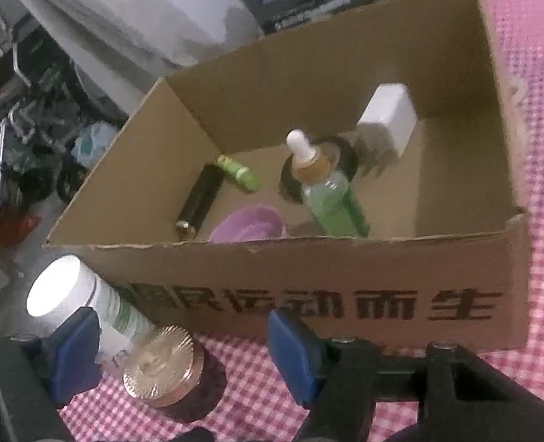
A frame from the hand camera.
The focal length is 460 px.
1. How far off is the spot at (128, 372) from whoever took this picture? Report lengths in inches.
It's roughly 11.4 inches from the lens.
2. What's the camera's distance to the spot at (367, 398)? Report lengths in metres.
Maybe 0.075 metres.
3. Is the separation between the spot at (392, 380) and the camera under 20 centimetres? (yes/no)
yes
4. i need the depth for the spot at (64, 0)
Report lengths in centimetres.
115.0 centimetres, roughly.
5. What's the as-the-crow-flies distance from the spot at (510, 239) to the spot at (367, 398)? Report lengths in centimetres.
I'd say 11.2 centimetres.
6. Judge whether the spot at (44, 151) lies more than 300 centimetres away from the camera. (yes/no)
no
